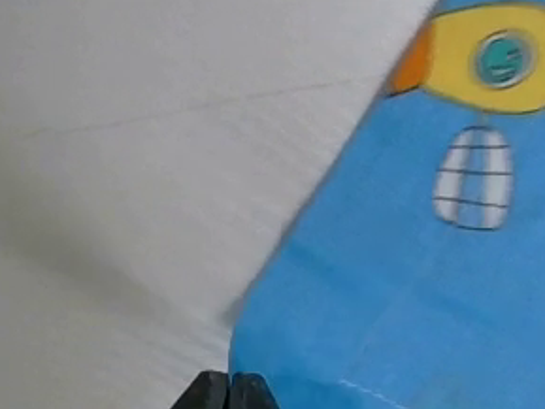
**What is the depth value of the spot at pixel (x=0, y=259)?**
~15.5 centimetres

**How far do you reckon the spot at pixel (x=231, y=95) is from the spot at pixel (x=0, y=259)?**
~6.0 centimetres

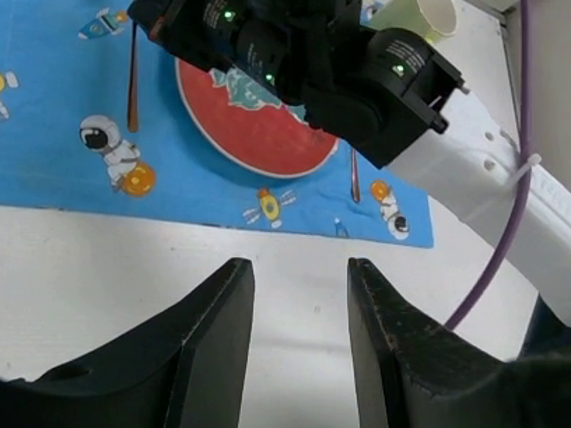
**What is the depth value of the spot at pixel (x=321, y=139)?**
~63.5 centimetres

**How far do you reckon the spot at pixel (x=321, y=139) is from the spot at pixel (x=9, y=179)?**
~32.7 centimetres

